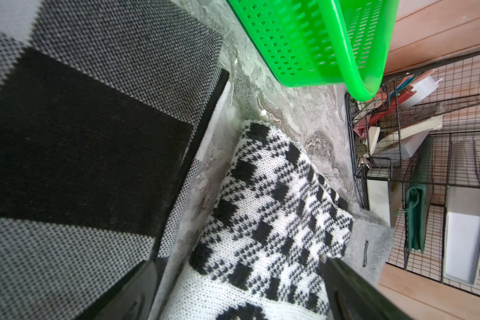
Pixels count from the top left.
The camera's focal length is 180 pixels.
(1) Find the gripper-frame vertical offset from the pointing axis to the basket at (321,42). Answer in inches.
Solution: 4.1 up
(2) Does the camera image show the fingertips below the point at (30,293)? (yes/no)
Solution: No.
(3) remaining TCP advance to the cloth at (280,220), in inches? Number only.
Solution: 2.5
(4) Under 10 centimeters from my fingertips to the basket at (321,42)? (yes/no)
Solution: No.
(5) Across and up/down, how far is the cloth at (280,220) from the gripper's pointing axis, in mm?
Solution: 38 to the right / 33 down
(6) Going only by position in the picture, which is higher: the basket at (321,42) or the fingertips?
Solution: The basket at (321,42).
